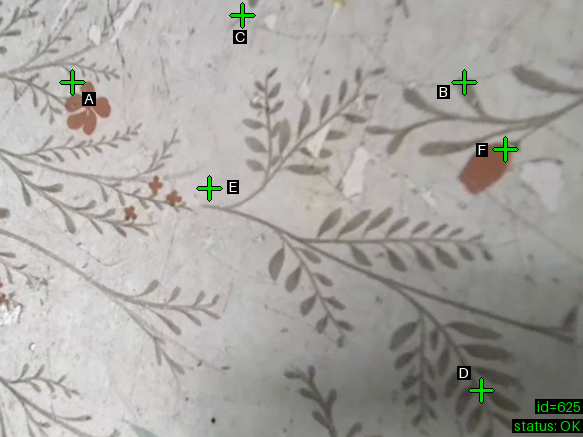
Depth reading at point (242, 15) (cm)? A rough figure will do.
14 centimetres.

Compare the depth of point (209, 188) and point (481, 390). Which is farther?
Point (209, 188).

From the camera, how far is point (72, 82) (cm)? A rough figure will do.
15 centimetres.

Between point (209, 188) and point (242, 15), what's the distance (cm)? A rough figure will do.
4 centimetres.

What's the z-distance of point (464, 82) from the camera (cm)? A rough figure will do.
13 centimetres.

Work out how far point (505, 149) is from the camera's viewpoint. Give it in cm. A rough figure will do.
12 centimetres.

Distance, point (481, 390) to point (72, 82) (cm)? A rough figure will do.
13 centimetres.

